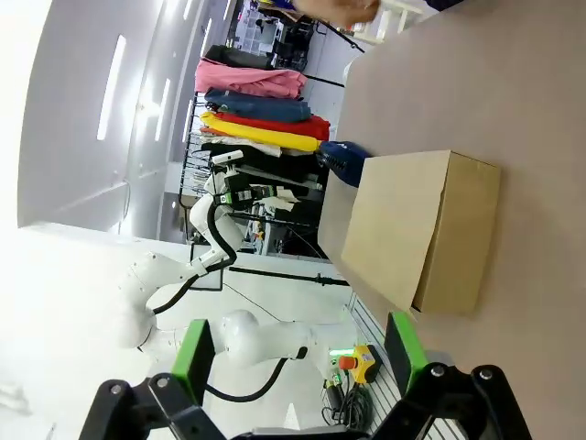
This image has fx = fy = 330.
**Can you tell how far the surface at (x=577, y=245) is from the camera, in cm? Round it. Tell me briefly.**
23 centimeters from the camera.

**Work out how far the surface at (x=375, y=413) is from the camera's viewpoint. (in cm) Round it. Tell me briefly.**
Roughly 77 centimeters.

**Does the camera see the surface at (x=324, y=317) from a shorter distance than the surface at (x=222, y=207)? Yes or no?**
No

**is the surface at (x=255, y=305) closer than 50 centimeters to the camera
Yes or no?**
No

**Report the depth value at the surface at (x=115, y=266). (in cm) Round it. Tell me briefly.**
Close to 158 centimeters.

